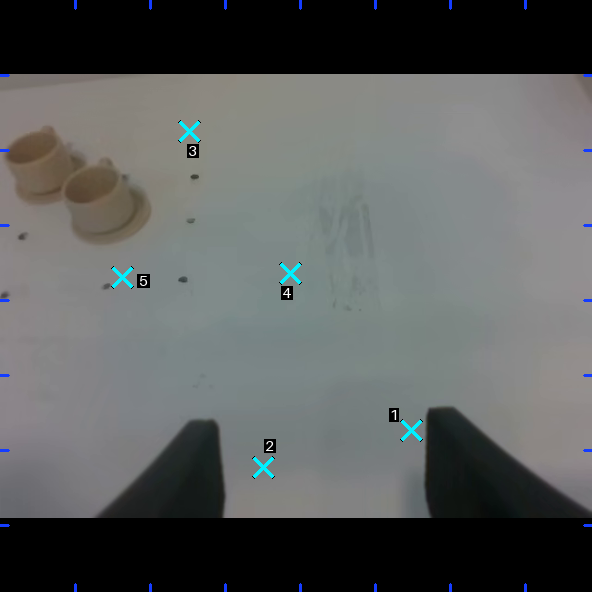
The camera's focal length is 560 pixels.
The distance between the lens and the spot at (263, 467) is 379 mm.
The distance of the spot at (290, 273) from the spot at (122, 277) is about 150 mm.
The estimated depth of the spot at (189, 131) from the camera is 628 mm.
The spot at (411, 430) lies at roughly 385 mm from the camera.
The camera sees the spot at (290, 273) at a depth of 485 mm.
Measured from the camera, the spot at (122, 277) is 501 mm away.
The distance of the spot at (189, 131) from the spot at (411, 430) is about 416 mm.
